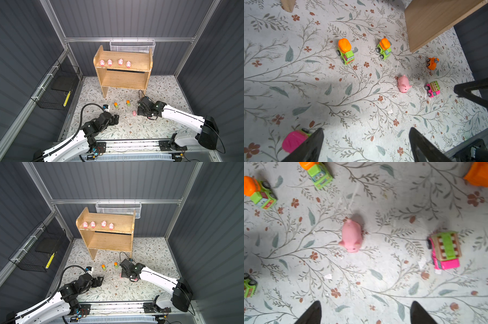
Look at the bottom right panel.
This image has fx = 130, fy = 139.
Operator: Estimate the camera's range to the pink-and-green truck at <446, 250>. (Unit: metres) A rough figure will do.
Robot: ~0.15 metres
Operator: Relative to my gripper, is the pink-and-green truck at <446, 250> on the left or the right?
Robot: Right
